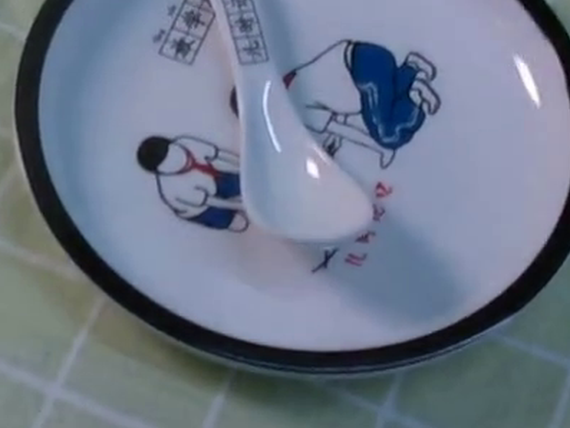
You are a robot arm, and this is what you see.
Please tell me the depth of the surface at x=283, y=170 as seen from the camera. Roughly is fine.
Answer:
Approximately 43cm.
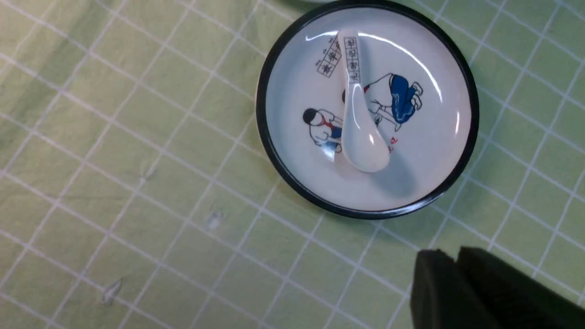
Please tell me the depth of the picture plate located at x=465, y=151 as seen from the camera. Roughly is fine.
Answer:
Approximately 35cm.
